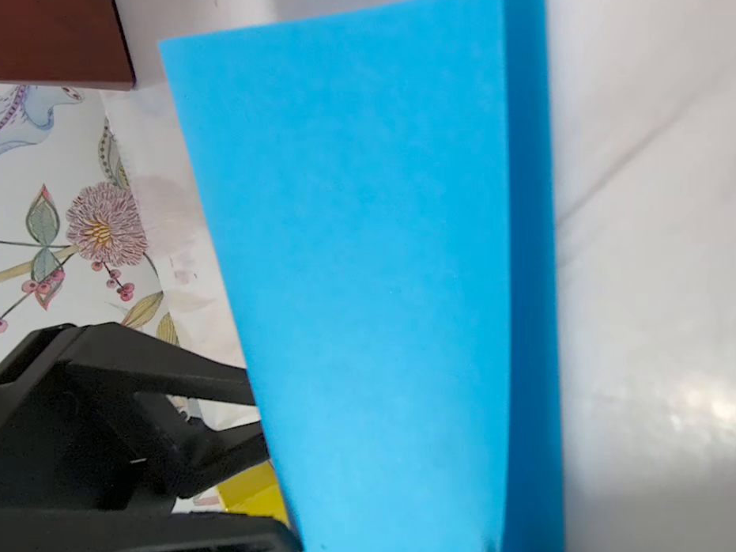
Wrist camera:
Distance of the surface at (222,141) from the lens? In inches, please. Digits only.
4.3
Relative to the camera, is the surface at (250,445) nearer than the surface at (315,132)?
No
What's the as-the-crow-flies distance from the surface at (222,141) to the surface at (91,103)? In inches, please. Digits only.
25.5
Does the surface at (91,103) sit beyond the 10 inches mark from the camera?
Yes
